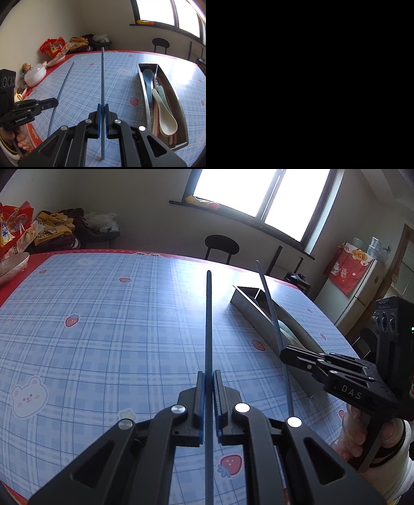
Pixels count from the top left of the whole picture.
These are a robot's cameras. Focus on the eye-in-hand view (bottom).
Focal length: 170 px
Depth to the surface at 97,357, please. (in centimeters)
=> 18.0
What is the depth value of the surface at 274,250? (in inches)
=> 52.7
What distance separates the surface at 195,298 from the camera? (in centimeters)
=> 34.6
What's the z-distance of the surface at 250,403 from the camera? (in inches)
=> 8.0
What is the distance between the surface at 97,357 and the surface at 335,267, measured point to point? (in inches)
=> 86.4
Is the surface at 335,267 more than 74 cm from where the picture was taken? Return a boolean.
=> True
